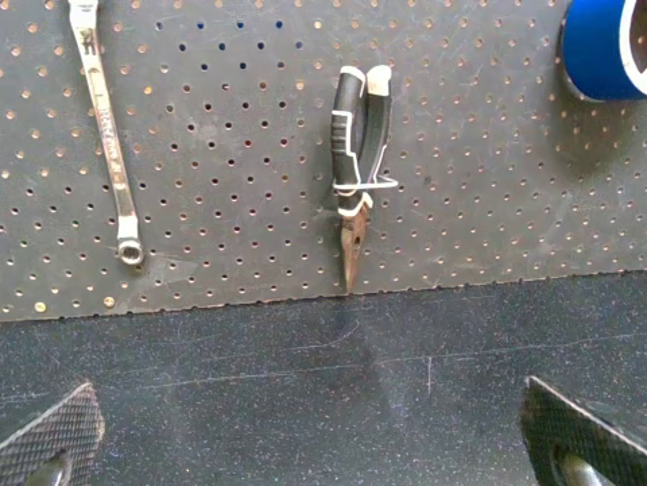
In the tool frame, the wrench at (108, 128) is offset from the fingertips by six inches left, one inch up and eight inches forward.
